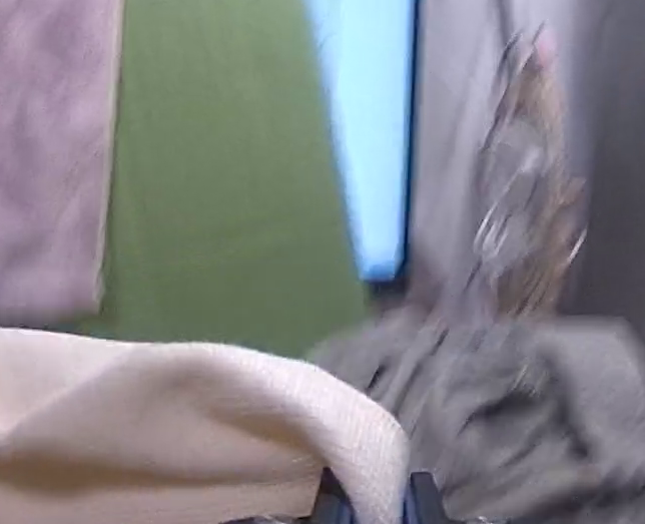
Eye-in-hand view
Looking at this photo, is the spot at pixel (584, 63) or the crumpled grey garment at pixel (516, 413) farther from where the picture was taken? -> the spot at pixel (584, 63)
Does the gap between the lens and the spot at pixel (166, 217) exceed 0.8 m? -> no
